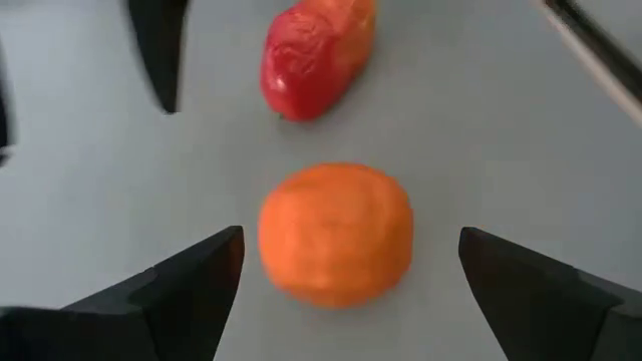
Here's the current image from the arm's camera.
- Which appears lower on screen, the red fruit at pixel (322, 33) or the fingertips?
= the fingertips
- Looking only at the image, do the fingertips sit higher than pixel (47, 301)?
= yes
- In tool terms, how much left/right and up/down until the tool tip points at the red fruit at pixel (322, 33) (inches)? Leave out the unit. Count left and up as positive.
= (0.4, 2.9)
